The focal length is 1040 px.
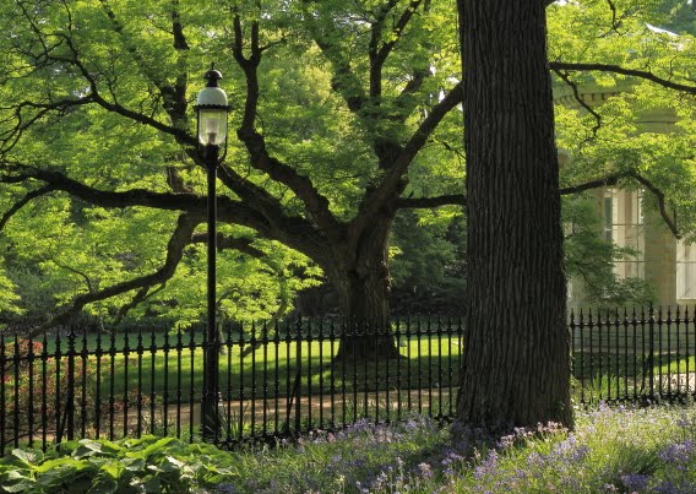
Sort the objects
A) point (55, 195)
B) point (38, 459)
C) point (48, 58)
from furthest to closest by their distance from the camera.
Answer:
point (55, 195), point (48, 58), point (38, 459)

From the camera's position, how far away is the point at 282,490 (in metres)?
7.15

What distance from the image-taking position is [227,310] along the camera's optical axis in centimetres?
2364

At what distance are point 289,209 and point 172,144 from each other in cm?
294

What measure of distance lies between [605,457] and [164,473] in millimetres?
3101

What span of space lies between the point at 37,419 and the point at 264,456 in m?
5.30

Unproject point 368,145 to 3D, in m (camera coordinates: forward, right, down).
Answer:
(18.75, 0.37, -1.84)

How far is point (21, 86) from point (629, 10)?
1068cm

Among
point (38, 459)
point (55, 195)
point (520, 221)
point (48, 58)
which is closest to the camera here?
point (38, 459)

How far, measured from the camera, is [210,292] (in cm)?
1083

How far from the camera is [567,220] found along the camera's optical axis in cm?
2156

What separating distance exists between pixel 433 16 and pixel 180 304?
9492 millimetres

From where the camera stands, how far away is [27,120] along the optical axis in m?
19.7

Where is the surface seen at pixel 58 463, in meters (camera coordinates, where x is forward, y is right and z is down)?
(7.23, -2.01, 1.50)

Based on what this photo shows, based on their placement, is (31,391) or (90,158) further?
(90,158)

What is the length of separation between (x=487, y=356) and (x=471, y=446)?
1.12 meters

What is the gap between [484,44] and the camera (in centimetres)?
961

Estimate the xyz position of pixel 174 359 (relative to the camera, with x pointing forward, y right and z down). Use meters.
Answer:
(25.60, -4.26, 2.77)

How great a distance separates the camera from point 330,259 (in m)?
20.7

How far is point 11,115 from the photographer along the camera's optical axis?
61.3ft

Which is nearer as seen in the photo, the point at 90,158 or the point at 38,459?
the point at 38,459

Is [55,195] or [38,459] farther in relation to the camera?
[55,195]

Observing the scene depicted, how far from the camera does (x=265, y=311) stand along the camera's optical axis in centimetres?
2409
